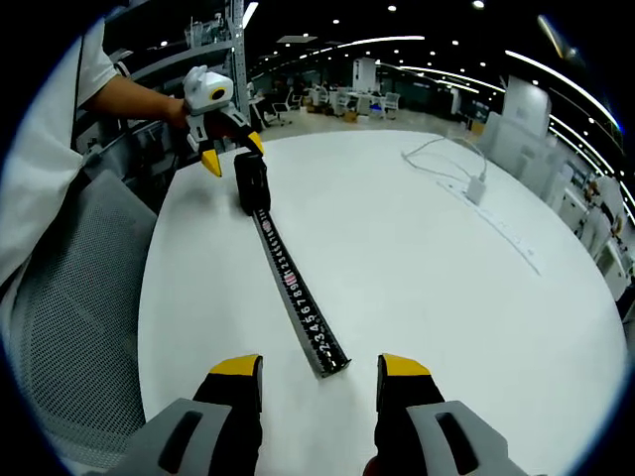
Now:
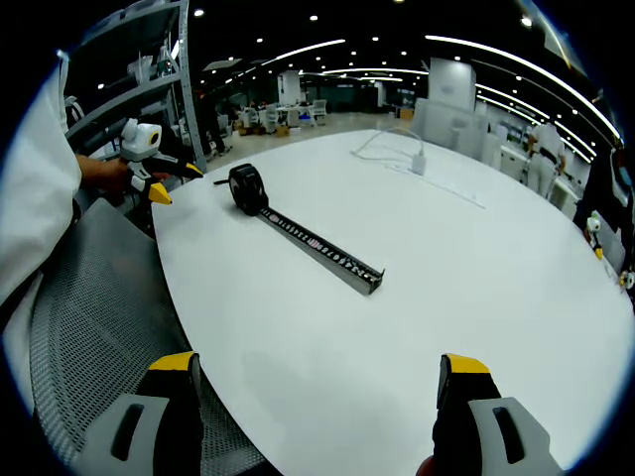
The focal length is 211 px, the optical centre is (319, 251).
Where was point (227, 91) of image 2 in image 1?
[301, 66]
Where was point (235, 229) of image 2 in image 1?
[226, 228]
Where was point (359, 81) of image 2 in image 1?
[436, 84]
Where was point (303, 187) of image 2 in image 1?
[322, 190]
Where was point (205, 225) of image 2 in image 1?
[200, 215]
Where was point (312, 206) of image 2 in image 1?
[319, 220]
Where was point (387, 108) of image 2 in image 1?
[460, 117]
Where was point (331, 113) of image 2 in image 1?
[403, 109]
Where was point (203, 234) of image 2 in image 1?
[193, 226]
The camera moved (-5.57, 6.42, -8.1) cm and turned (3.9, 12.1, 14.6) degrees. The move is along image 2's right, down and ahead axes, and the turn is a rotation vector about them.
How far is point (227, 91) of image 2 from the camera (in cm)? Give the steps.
Same point in image 1: (301, 66)
Lens distortion: too large to triangulate
Estimated depth: about 358.7 cm
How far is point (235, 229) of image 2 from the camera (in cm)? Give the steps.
Same point in image 1: (226, 228)
Lens distortion: too large to triangulate
Estimated depth: about 32.2 cm
